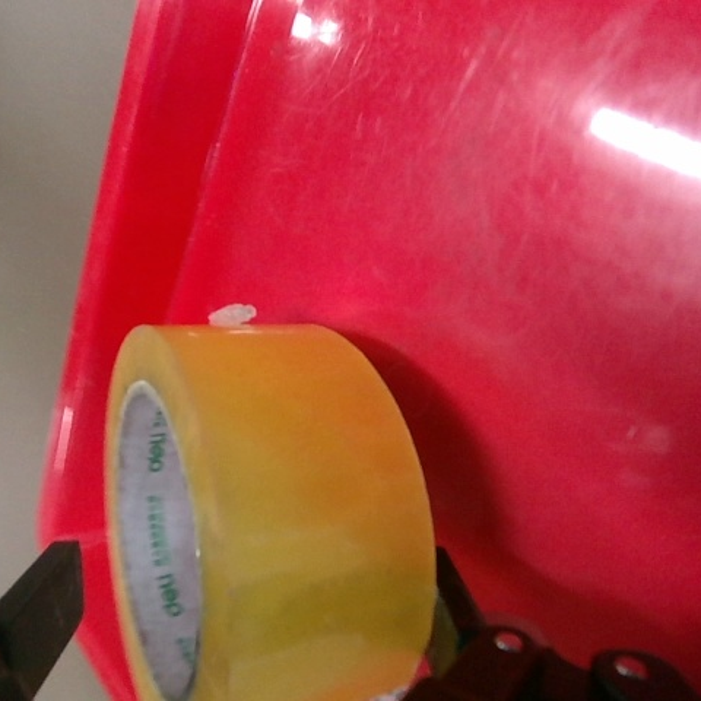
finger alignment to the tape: right 0.6 cm, up 3.5 cm
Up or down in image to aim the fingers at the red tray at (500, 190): up
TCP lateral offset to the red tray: right 6.2 cm
